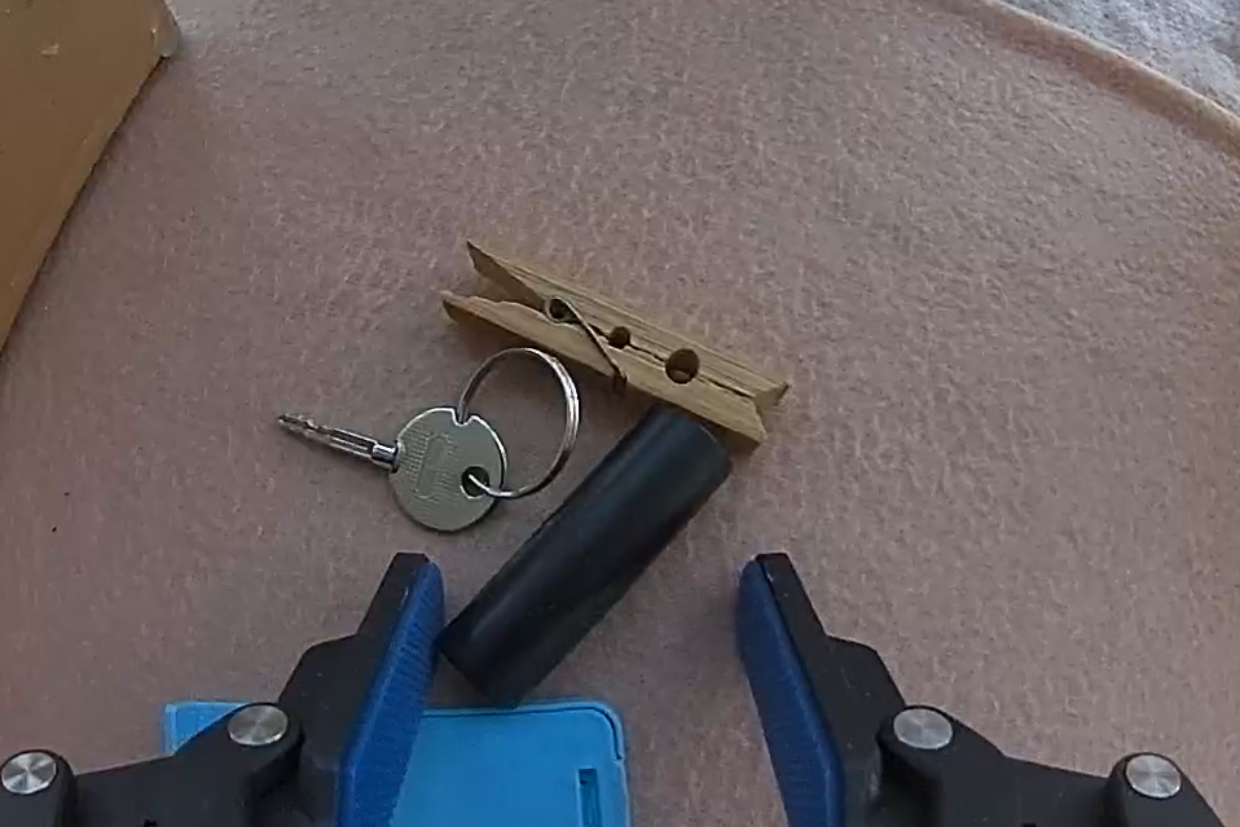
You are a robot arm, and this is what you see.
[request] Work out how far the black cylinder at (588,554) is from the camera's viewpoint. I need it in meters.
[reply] 0.115 meters or so.
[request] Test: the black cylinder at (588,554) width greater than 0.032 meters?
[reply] Nope
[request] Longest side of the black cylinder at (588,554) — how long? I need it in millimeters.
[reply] Approximately 53 millimeters.
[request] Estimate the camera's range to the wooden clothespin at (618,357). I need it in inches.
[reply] About 5.0 inches.
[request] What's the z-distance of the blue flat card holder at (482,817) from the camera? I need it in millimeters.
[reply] Around 111 millimeters.
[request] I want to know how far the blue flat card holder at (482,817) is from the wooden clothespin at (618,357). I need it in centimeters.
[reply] ~7.7 centimeters
